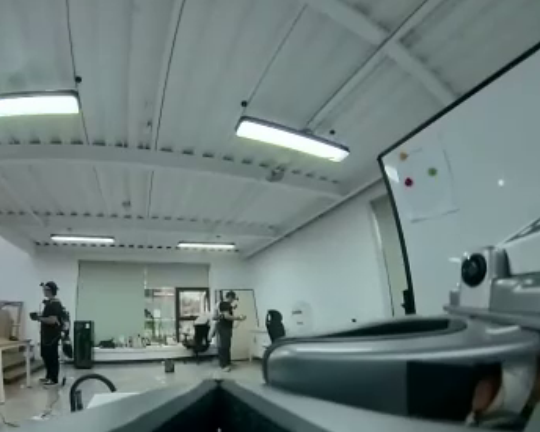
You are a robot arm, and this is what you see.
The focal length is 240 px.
Prompt: What's the range from the camera to the spot at pixel (170, 371) in m? A rough figure will do.
Response: Approximately 3.4 meters

Prompt: How much distance separates the camera from the spot at pixel (322, 112) in m? A rough figure will do.
Response: Approximately 2.0 meters

Prompt: Which one is more distant from the lens: the spot at pixel (211, 159) or the spot at pixel (74, 214)?
Response: The spot at pixel (74, 214)

Prompt: Check whether the distance from the camera to the spot at pixel (116, 178) is below 4.6 meters. Return a boolean.
Response: True

